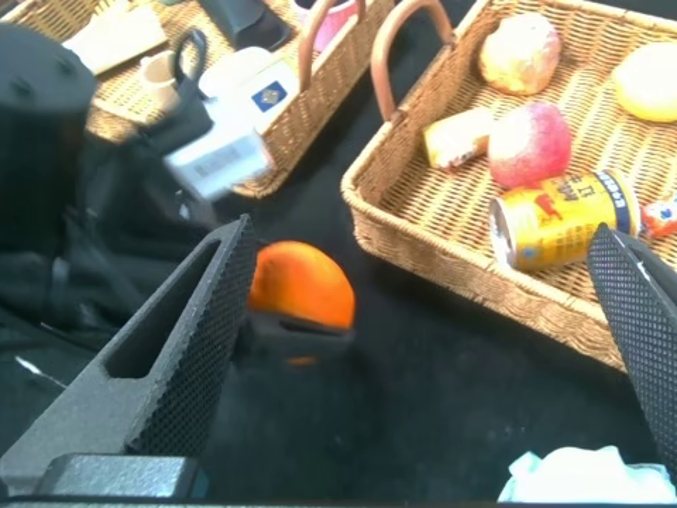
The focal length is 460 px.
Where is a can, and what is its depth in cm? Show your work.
Position in the image: (549, 213)
Endpoints: (554, 177), (573, 260)
Span in the image = √((573 − 554)² + (260 − 177)²) = 85 px
Actual span ≈ 6.3 cm
Depth = focal length × actual span ÷ span in the image = 460 × 6.3 ÷ 85 = 34.1 cm
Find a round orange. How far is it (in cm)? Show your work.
Position in the image: (301, 288)
Endpoints: (298, 316), (314, 247)
Span in the image = √((314 − 298)² + (316 − 247)²) = 71 px
Actual span ≈ 4.5 cm
Depth = focal length × actual span ÷ span in the image = 460 × 4.5 ÷ 71 = 29.2 cm
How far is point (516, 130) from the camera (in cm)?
36.2
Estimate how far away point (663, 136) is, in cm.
42.1
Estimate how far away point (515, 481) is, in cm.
25.3
